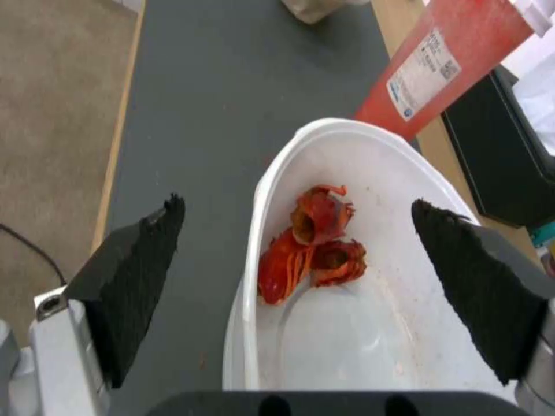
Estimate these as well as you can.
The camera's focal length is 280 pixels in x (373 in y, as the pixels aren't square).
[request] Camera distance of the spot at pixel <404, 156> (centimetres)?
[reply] ~21.9 centimetres
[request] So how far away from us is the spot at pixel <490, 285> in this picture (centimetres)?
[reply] ~8.4 centimetres
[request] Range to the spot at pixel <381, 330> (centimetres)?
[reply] ~25.2 centimetres
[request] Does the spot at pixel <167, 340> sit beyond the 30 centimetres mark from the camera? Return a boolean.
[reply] False
